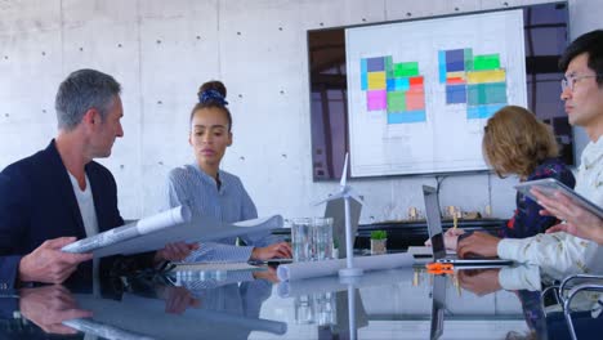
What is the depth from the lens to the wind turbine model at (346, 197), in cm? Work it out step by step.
Edges: (347, 151), (354, 276)
Real size across the line of sight ≈ 33.8 cm
Apparent size = √((354 − 347)² + (276 − 151)²) = 125 px
Focal length ≈ 700 px
Distance from the camera = focal length × real size / apparent size = 700 × 33.8 / 125 = 189.3 cm
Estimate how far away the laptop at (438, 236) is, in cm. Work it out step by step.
Edges: (423, 185), (508, 265)
Real size across the line of sight ≈ 39.3 cm
Apparent size = √((508 − 423)² + (265 − 185)²) = 117 px
Distance from the camera = focal length × real size / apparent size = 700 × 39.3 / 117 = 235.1 cm
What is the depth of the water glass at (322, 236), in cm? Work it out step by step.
Edges: (322, 217), (323, 260)
Real size across the line of sight ≈ 12.7 cm
Apparent size = √((323 − 322)² + (260 − 217)²) = 43 px
Distance from the camera = focal length × real size / apparent size = 700 × 12.7 / 43 = 206.7 cm
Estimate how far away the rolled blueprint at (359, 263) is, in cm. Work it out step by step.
Edges: (276, 274), (412, 256)
Real size across the line of sight ≈ 37.1 cm
Apparent size = √((412 − 276)² + (274 − 256)²) = 137 px
Distance from the camera = focal length × real size / apparent size = 700 × 37.1 / 137 = 189.6 cm
